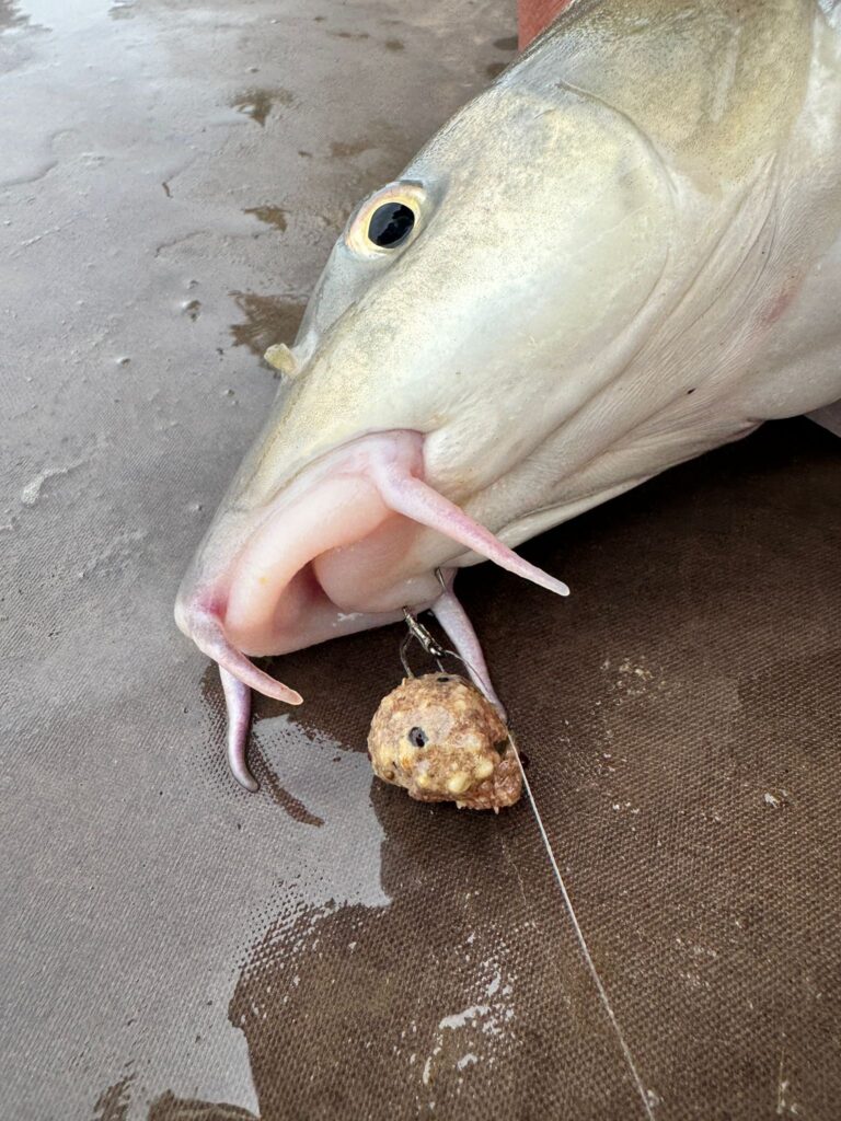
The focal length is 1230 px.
pixel [787, 822] depth (from camera) = 151 mm
camera depth of the brown bait ball = 145 mm
closest to lens, pixel [700, 493] or pixel [301, 764] = pixel [301, 764]
depth to pixel [106, 898] = 150 mm
pixel [700, 493]–pixel [301, 764] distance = 78 mm
straight-line distance pixel [106, 898] to the brown bait ball near [445, 744] = 46 mm
